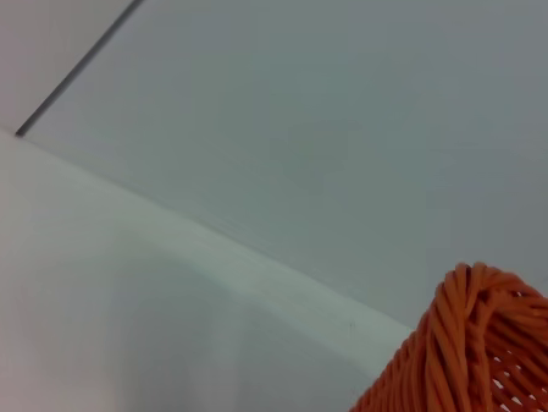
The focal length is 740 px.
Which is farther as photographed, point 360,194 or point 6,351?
point 360,194

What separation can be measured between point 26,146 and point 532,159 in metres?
0.297

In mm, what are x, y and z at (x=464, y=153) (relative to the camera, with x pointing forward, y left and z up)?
(449, -114, 32)

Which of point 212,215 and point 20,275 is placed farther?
point 212,215

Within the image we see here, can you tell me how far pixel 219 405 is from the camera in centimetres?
36.7

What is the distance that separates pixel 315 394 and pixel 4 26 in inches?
10.24

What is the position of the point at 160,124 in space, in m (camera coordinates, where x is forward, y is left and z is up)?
(0.397, 0.061, 0.044)

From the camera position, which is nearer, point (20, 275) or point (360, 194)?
point (20, 275)

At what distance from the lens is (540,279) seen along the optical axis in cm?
56.6

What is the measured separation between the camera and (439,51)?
38.9cm

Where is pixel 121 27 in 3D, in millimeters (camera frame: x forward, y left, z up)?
(349, 72, 84)

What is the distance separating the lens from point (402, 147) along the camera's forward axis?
1.434ft

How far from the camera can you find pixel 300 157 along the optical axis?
0.431 meters

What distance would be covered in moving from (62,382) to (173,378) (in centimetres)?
6.4

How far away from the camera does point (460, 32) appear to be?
1.249ft

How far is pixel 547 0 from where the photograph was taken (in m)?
0.374

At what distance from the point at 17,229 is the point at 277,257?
0.199 metres

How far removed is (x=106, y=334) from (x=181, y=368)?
0.044m

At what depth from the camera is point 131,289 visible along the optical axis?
0.373 meters

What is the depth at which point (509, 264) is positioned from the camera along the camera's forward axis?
54.2cm

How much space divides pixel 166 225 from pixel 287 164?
0.079m
